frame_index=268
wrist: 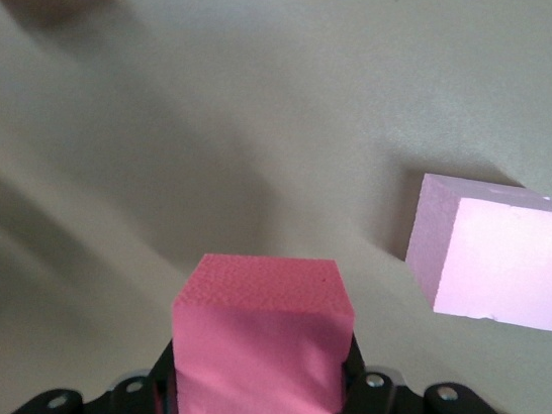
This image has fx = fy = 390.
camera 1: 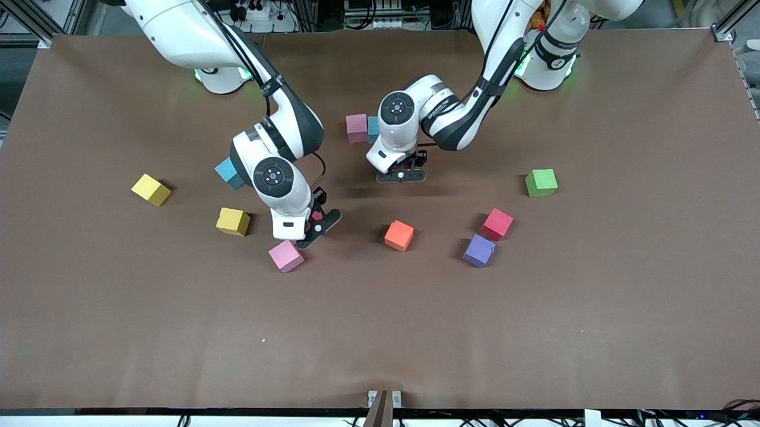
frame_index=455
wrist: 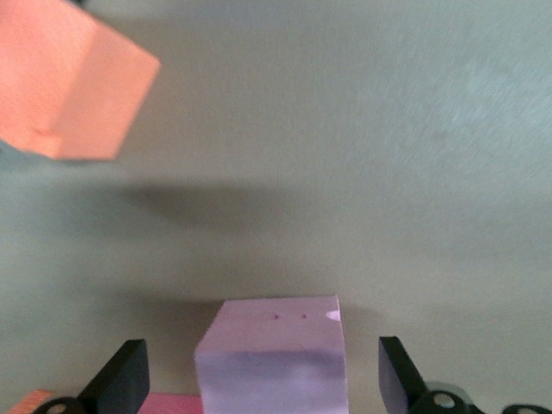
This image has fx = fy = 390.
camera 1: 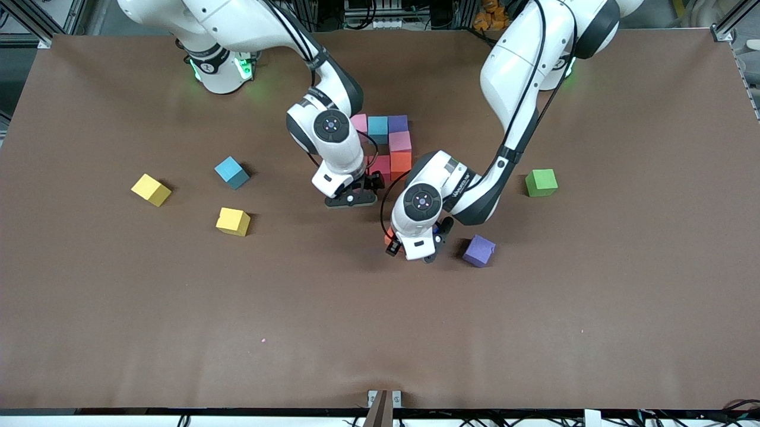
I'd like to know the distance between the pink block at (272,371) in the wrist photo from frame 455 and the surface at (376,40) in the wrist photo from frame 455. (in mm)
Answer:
About 162 mm.
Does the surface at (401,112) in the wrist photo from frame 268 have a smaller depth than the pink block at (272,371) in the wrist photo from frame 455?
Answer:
No.
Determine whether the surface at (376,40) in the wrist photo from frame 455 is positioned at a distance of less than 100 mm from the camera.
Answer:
No.
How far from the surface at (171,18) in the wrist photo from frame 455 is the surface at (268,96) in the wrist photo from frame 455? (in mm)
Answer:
About 65 mm.
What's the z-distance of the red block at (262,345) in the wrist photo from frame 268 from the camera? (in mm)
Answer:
About 125 mm.
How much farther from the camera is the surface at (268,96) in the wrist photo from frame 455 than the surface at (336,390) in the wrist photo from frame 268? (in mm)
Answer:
76 mm.
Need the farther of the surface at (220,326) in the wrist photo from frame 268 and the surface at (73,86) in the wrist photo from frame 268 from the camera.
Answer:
The surface at (73,86) in the wrist photo from frame 268.
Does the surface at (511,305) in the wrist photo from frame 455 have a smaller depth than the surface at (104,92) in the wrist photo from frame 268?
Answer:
Yes.
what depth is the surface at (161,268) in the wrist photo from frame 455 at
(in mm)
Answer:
About 222 mm.
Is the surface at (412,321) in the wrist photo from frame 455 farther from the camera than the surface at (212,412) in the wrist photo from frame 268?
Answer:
Yes.
